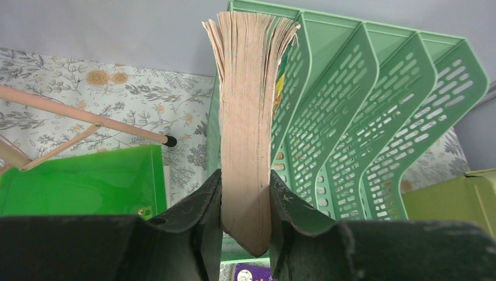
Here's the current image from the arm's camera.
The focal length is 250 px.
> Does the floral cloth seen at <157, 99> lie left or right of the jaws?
Left
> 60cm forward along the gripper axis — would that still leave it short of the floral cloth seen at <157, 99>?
No
